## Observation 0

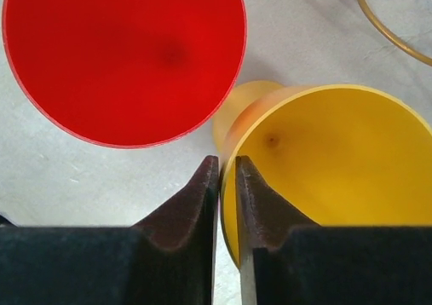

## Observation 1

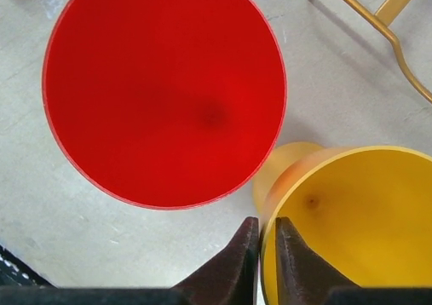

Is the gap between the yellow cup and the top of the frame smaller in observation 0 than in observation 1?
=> Yes.
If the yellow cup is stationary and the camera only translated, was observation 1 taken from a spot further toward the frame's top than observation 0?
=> Yes.
